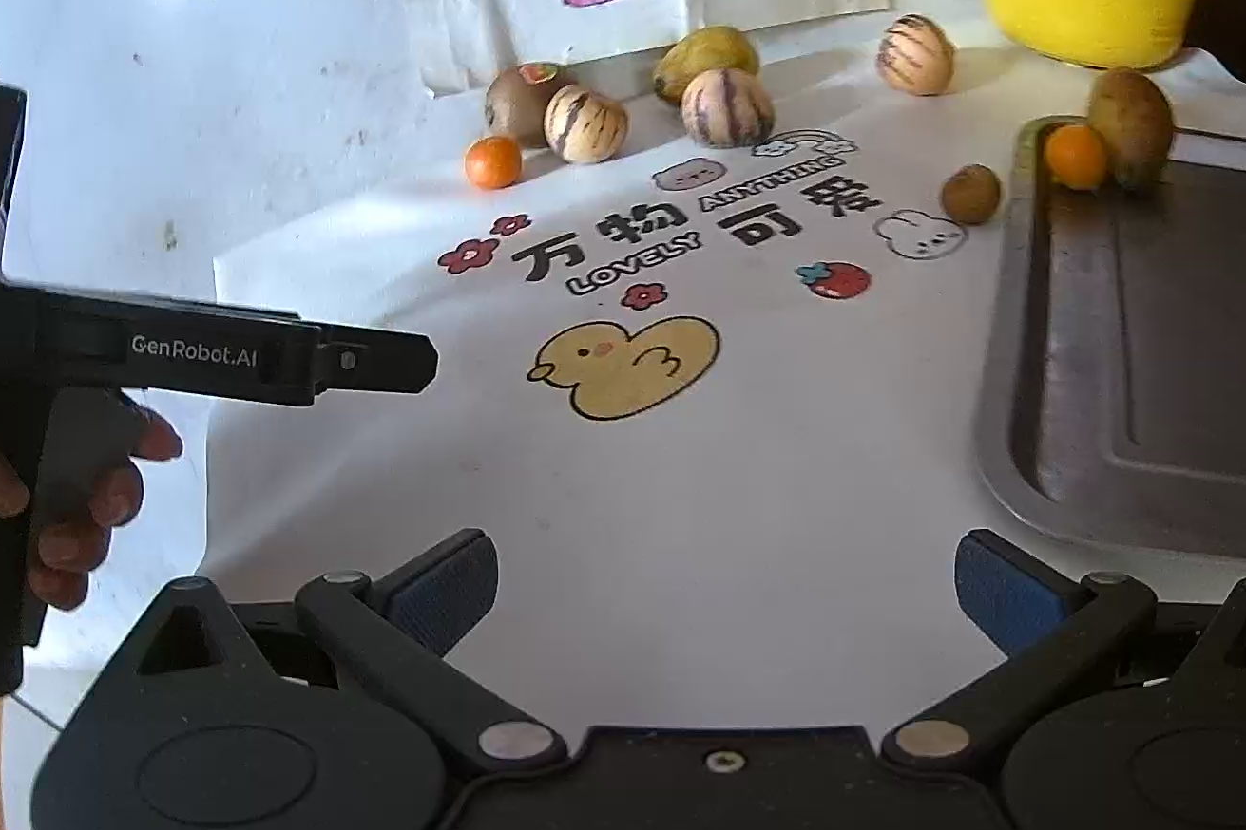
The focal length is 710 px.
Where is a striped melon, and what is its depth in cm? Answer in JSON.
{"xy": [725, 106], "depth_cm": 37.3}
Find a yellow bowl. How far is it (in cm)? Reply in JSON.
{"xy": [1084, 8], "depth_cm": 41.2}
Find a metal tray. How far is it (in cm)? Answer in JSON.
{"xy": [1217, 367], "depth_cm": 22.3}
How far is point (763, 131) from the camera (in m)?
0.39
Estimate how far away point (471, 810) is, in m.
0.04
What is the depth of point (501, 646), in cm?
17.9
